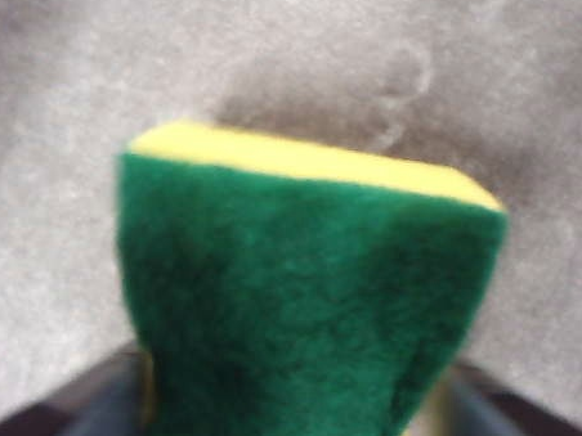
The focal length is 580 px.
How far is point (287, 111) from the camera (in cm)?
13.0
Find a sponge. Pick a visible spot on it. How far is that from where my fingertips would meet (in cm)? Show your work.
Where the fingertips would meet: pixel (285, 348), depth ≈ 13.4 cm
Sponge: pixel (305, 279), depth ≈ 10.3 cm
Forward = object depth − fingertip depth = 10.3 − 13.4 = -3.1 cm
Right of the fingertips ≈ 0.4 cm
Down from the fingertips ≈ -1.8 cm
Total distance = √(forward² + right² + down²) = √((-3.1)² + 0.4² + (-1.8)²) = 3.6 cm
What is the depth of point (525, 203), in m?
0.128
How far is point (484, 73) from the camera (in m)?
0.125
